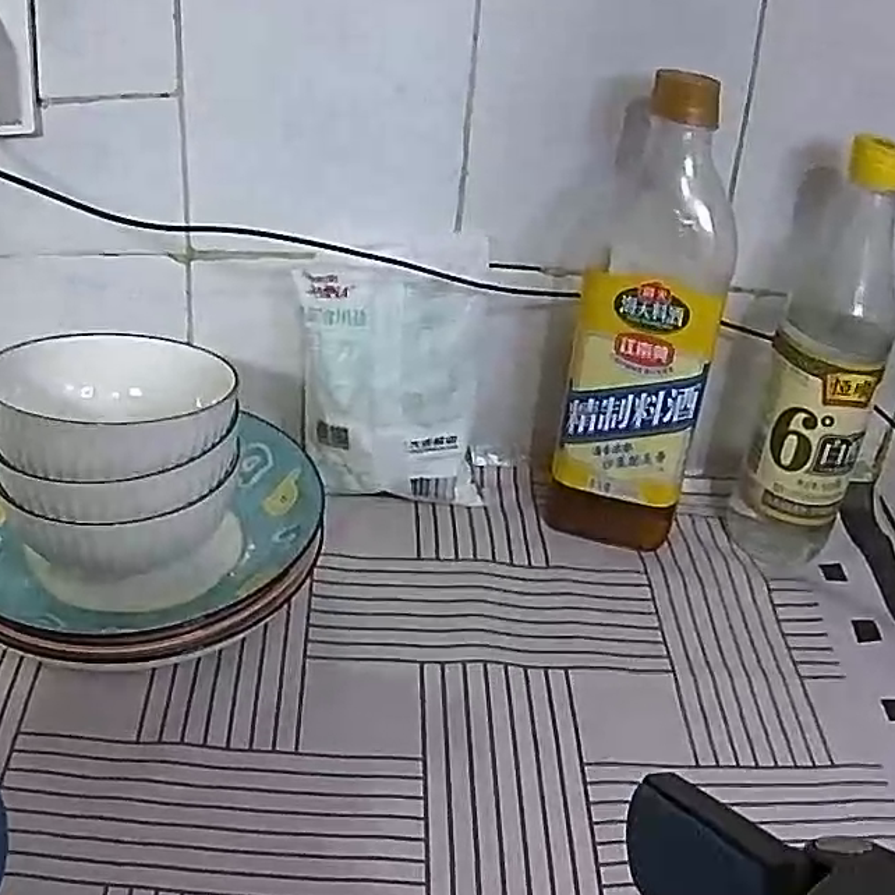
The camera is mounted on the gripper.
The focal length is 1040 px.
**Question:** If you cut the photo in half but wanted to keep the part of the large bowl at (106, 430), which half would you throw away, right or left?
1. left
2. right
**Answer:** 2.

**Question:** If only the left half of the picture were kept, would the part of the large bowl at (106, 430) be cropped out?
1. yes
2. no
**Answer:** 2.

